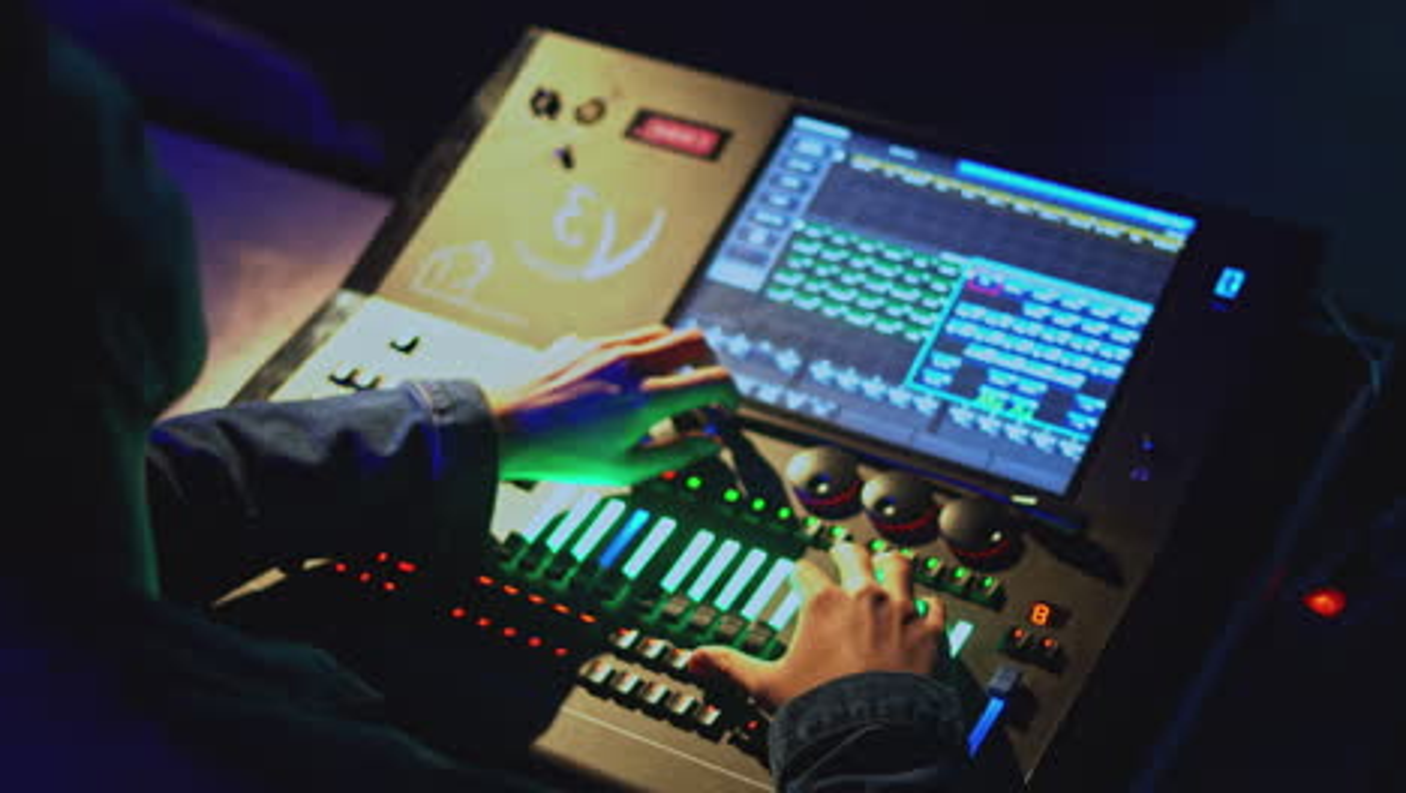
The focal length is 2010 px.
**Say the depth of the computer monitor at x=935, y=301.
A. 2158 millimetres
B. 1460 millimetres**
B. 1460 millimetres

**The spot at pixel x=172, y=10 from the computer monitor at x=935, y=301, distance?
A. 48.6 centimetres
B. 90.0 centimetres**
B. 90.0 centimetres

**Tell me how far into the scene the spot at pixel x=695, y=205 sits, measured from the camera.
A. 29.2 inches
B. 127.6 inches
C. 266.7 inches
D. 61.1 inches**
D. 61.1 inches

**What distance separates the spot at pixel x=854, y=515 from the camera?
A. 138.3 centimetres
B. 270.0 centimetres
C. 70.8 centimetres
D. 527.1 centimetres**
A. 138.3 centimetres

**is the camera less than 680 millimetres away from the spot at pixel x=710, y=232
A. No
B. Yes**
A. No

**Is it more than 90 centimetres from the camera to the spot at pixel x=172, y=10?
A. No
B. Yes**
B. Yes

